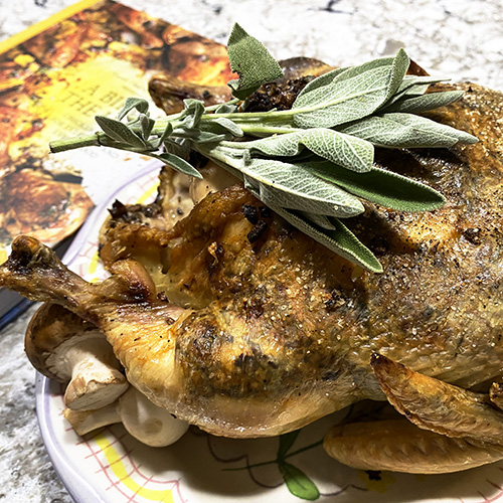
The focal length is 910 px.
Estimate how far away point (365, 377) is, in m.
0.361
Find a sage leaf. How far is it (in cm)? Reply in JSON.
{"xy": [382, 187], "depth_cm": 34.3}
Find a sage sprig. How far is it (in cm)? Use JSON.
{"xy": [301, 142], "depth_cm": 34.1}
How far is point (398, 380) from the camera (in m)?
0.332
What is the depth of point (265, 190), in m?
0.349
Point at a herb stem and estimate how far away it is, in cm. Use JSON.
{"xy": [75, 143], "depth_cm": 38.5}
